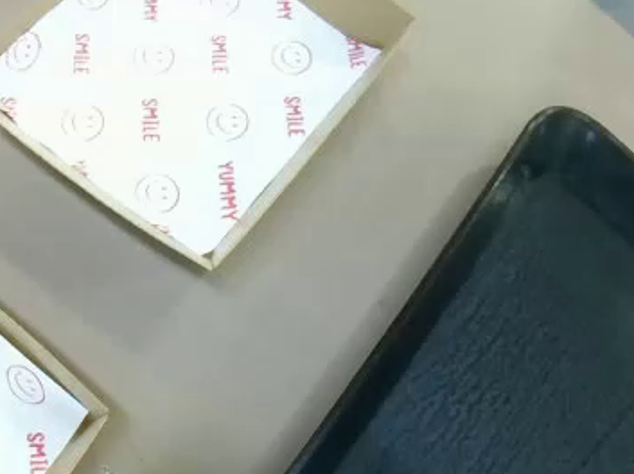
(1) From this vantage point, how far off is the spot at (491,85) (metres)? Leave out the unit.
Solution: 0.304
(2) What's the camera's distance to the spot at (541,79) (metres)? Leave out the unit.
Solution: 0.311
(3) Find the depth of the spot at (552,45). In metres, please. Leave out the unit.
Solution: 0.319
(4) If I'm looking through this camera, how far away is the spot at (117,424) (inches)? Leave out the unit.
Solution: 9.1
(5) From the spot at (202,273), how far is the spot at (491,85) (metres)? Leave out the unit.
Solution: 0.165
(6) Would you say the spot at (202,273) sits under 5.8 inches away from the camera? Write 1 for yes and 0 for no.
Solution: 0
